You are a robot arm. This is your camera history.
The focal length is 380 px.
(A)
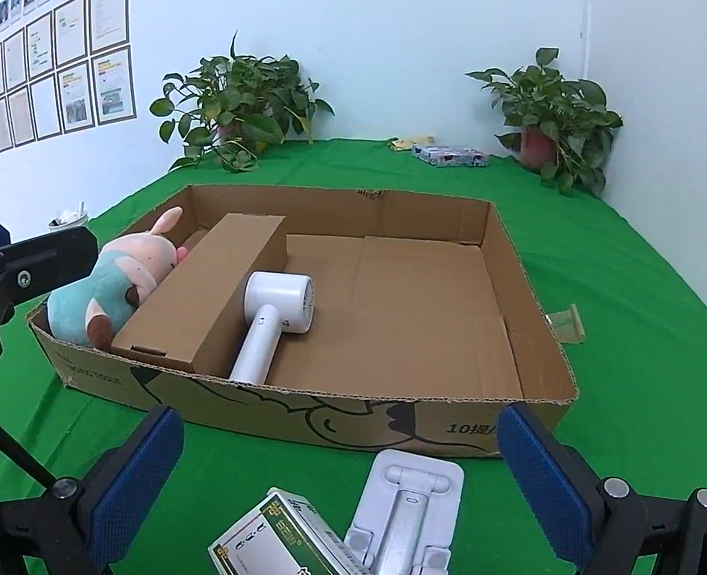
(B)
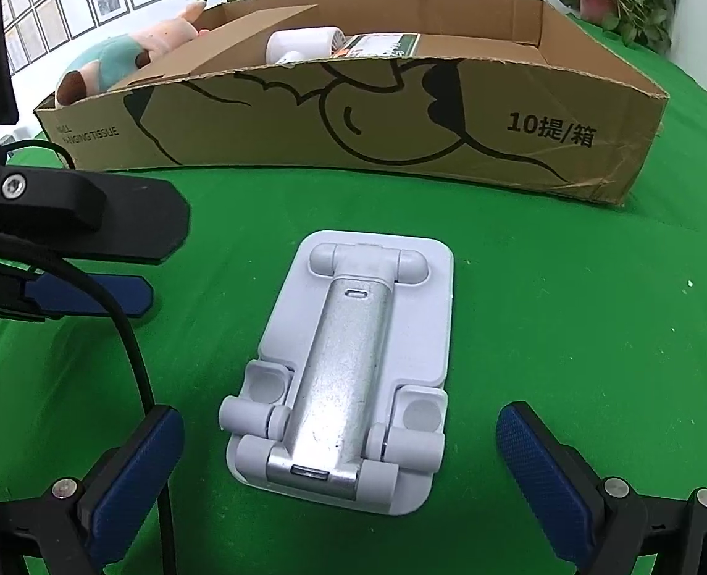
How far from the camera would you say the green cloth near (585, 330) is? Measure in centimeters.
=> around 14.1 cm
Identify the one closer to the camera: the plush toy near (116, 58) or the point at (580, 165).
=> the point at (580, 165)
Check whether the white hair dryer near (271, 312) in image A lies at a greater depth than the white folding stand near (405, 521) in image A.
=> yep
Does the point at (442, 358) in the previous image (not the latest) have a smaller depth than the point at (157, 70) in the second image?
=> nope
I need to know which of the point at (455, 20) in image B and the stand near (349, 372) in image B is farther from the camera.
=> the point at (455, 20) in image B
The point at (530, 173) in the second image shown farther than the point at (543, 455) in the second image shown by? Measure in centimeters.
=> around 10.5 cm
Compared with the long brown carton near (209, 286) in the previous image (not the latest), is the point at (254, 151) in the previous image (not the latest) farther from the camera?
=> yep
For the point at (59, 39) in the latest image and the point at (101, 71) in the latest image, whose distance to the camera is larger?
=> the point at (59, 39) in the latest image
